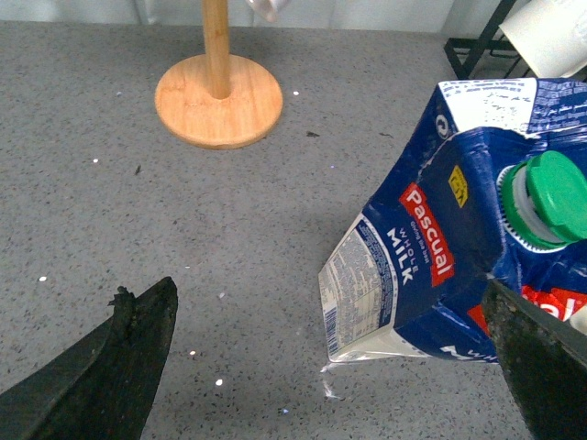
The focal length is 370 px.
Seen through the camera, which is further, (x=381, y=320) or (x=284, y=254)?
(x=284, y=254)

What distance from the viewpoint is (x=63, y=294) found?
0.271 metres

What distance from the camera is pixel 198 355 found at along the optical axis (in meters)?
0.263

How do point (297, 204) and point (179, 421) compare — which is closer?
point (179, 421)

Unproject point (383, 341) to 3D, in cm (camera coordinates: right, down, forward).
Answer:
(4.7, 6.0, 18.9)

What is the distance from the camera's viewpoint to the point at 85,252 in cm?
29.0

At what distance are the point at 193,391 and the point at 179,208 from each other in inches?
5.90

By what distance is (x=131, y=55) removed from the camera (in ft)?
1.341

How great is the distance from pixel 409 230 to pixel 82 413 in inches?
5.76

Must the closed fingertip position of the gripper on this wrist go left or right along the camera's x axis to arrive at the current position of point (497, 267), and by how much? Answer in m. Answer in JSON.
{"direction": "right", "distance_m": 0.053}

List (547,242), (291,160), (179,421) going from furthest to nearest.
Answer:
(291,160) → (179,421) → (547,242)

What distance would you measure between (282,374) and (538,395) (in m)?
0.206

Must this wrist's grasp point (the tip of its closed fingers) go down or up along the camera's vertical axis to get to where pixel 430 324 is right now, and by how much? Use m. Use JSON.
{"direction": "down", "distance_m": 0.020}

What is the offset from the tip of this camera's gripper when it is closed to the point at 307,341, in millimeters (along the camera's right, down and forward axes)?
(2, 67, 176)

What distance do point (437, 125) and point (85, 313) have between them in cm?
26.5

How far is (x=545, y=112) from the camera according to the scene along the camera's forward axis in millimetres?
128

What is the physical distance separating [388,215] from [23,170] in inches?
12.54

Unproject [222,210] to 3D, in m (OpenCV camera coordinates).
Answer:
(-0.063, -0.013, 0.325)

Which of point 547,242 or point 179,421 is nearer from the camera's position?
point 547,242

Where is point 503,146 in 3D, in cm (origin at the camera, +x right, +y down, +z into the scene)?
(6.8, -2.6, 11.8)

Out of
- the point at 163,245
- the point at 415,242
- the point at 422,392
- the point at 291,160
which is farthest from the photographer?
the point at 291,160

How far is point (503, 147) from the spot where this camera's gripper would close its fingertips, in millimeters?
77

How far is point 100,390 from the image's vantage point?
0.068 m

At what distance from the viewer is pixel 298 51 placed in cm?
44.9

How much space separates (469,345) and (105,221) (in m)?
0.283

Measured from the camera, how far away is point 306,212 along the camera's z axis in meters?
0.335

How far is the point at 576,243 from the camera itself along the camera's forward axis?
0.409 ft
